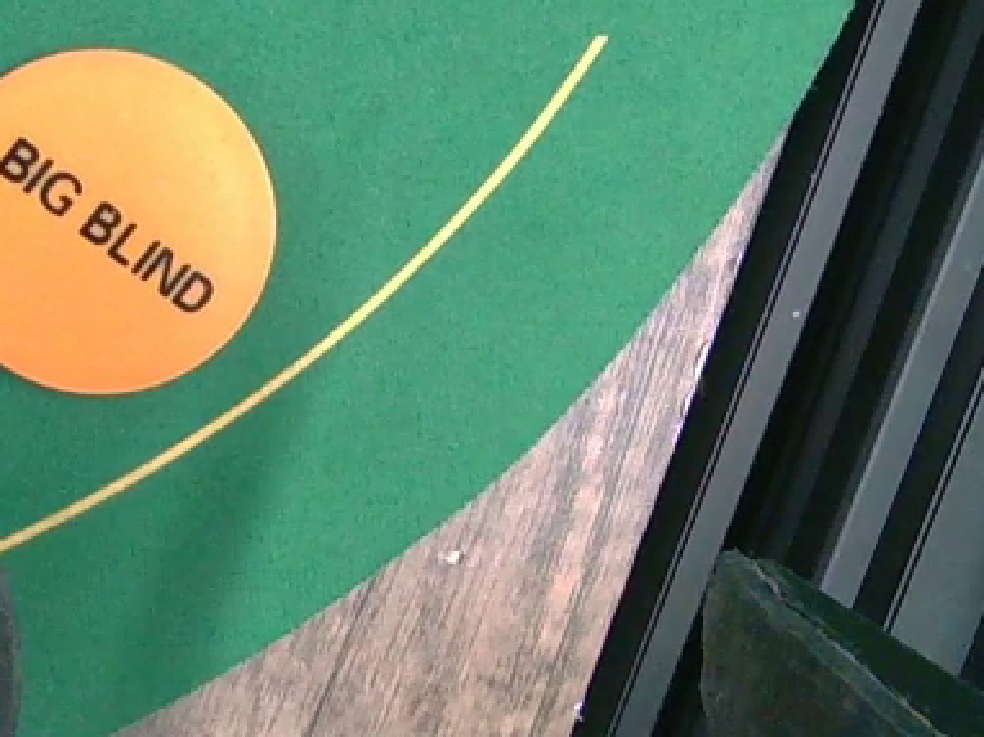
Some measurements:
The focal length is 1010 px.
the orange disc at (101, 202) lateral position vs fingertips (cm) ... 3.6 to the left
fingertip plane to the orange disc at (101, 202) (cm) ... 6.0
